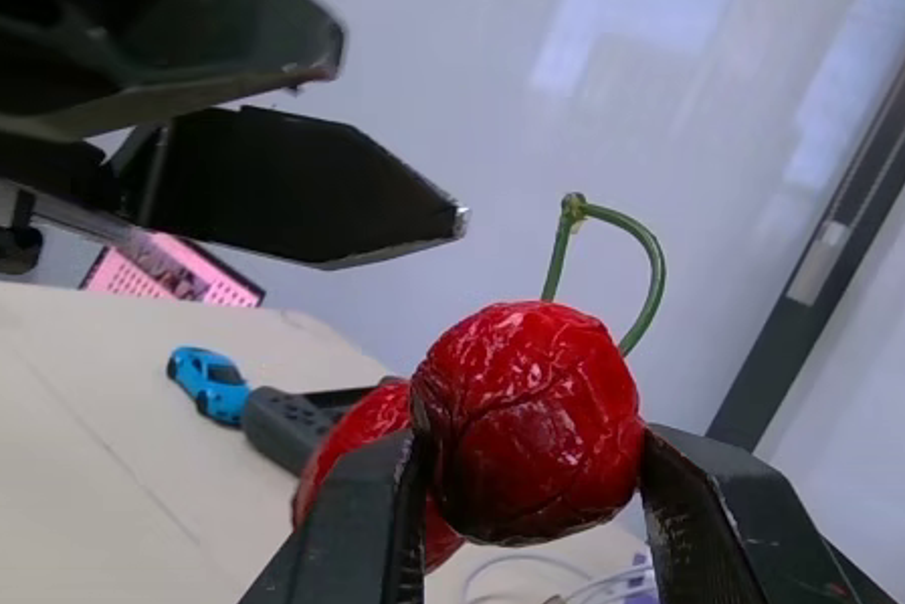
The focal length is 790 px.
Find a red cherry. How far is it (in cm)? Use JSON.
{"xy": [524, 403], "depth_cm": 9.1}
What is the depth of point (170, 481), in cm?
48.2
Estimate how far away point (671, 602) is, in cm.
8.7
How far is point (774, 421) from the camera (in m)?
0.77
